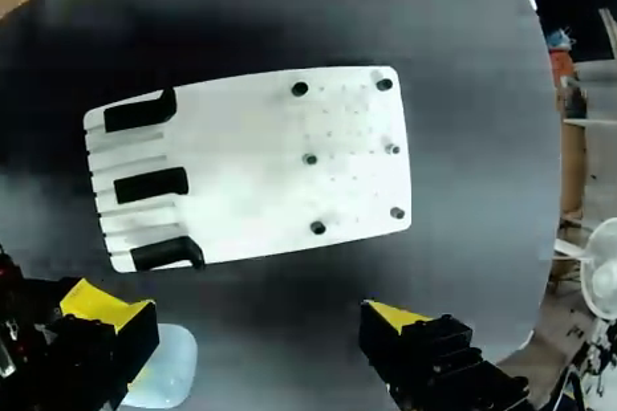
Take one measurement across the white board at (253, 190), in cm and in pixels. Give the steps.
True span ≈ 15.7 cm
Edge pixels: (237, 77), (263, 255)
Span in the image = sqrt((263 - 237)^2 + (255 - 77)^2) = 180 px
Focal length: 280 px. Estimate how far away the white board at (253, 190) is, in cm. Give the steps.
Distance from the camera = focal length * true span / span in the image = 280 * 15.7 / 180 = 24.4 cm
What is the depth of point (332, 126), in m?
0.232
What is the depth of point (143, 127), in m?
0.219
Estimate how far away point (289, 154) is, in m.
0.234
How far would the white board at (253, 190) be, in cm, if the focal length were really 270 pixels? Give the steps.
Distance from the camera = focal length * true span / span in the image = 270 * 15.7 / 180 = 23.6 cm
